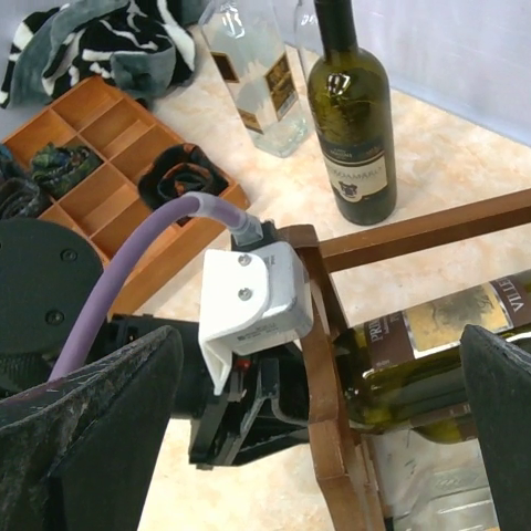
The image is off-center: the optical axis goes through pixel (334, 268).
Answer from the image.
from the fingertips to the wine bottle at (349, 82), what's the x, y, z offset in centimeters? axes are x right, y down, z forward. (1.6, -18.0, 25.9)
